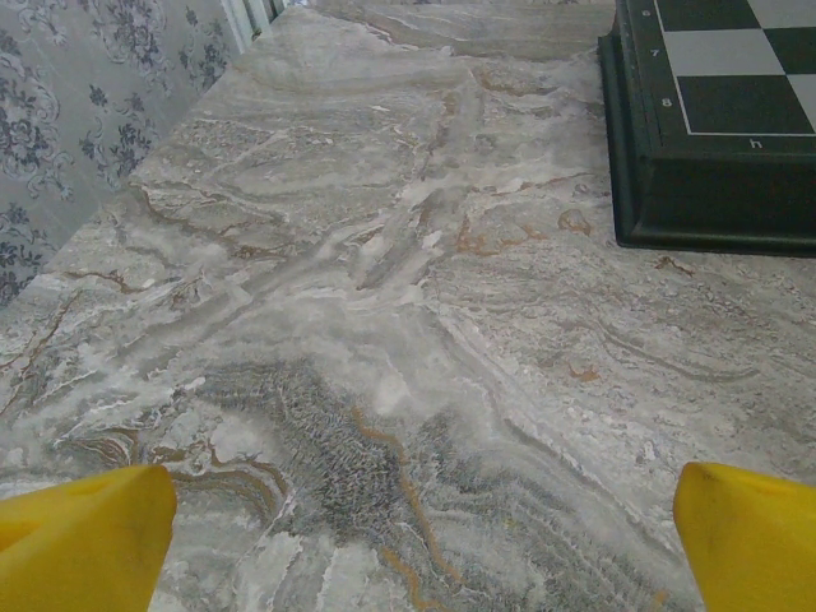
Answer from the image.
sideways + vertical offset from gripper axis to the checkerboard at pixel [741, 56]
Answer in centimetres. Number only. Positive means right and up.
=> 13.3, 7.7
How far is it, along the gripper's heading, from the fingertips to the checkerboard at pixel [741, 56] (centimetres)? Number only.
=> 16.3
